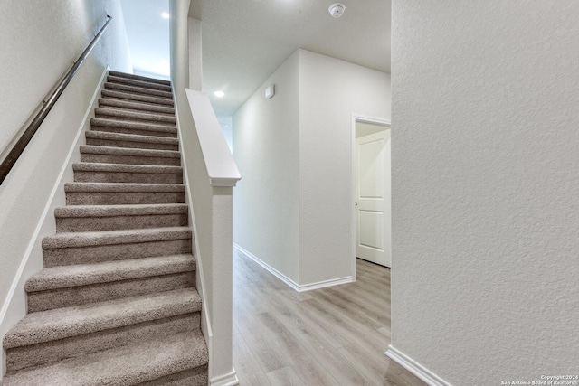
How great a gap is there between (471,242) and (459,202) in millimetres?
195

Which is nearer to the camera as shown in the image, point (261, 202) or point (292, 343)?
point (292, 343)

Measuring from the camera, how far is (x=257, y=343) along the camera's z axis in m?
1.79

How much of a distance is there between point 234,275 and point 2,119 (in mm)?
2620

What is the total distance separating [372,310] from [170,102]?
3.57 m

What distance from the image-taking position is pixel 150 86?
3916 millimetres

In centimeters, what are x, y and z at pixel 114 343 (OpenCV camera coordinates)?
(-94, 81, 137)

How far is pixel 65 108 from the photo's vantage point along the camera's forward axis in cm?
200

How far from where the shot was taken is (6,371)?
46.6 inches

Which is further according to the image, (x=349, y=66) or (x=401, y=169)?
(x=349, y=66)

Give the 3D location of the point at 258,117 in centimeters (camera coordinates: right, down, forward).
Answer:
(-47, -114, 386)

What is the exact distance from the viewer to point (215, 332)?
52.5 inches

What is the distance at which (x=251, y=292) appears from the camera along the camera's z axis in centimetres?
271

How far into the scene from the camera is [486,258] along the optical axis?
113cm

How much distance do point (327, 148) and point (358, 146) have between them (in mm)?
1611

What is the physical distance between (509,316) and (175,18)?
4.21 meters

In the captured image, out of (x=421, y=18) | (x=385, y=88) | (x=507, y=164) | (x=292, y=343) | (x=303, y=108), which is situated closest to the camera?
(x=507, y=164)

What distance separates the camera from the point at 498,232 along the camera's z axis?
108 cm

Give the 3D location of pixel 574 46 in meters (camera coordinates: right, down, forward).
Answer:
(0.98, -0.51, 0.88)

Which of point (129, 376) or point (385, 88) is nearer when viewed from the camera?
point (129, 376)

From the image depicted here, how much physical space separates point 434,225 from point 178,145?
2549 mm

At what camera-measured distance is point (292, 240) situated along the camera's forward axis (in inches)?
114

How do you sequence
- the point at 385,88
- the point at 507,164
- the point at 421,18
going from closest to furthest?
1. the point at 507,164
2. the point at 421,18
3. the point at 385,88
